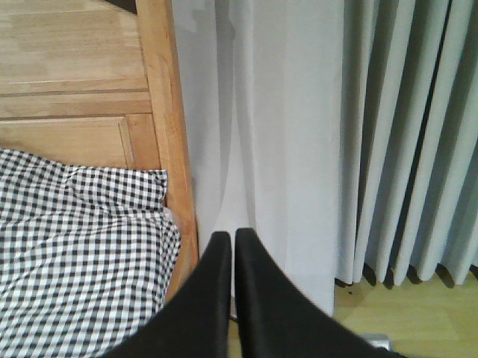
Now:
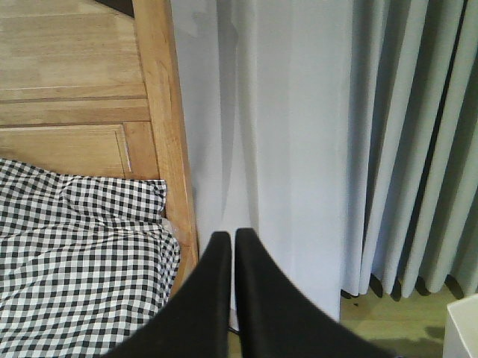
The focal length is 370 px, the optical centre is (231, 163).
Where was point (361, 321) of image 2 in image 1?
[355, 308]
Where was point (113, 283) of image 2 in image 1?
[118, 264]
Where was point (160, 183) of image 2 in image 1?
[161, 173]
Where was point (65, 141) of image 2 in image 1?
[70, 133]
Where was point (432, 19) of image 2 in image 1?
[420, 17]
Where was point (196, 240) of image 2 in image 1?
[196, 229]
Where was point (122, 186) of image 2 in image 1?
[125, 175]
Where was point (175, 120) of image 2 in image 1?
[176, 112]
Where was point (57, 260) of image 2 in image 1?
[64, 244]
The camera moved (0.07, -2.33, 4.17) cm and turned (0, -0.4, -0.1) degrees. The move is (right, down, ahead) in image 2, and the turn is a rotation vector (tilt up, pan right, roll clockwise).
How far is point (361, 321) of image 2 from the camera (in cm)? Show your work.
Same point in image 1: (355, 308)
Lens distortion: small
With the camera's turn undone = (355, 308) rotated by (0, 0.4, 0.1) degrees = (358, 309)
Parallax in y = 309 − 321 = -12 px
Pixels from centre = 309 − 163 = 146 px
Depth = (focal length × move down − pixels from centre × move ahead) ÷ parallax = (370 × (-2.33) − 146 × 4.17) ÷ (-12) = (-862.1 − 608.82) ÷ (-12) = -1470.92 ÷ (-12) = 122.6 cm
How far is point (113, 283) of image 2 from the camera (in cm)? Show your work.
Same point in image 1: (118, 264)
Lens distortion: small
With the camera's turn undone = (118, 264) rotated by (0, 0.4, 0.1) degrees = (121, 264)
Parallax in y = 264 − 283 = -19 px
Pixels from centre = 264 − 163 = 101 px
Depth = (focal length × move down − pixels from centre × move ahead) ÷ parallax = (370 × (-2.33) − 101 × 4.17) ÷ (-19) = (-862.1 − 421.17) ÷ (-19) = -1283.27 ÷ (-19) = 67.5 cm
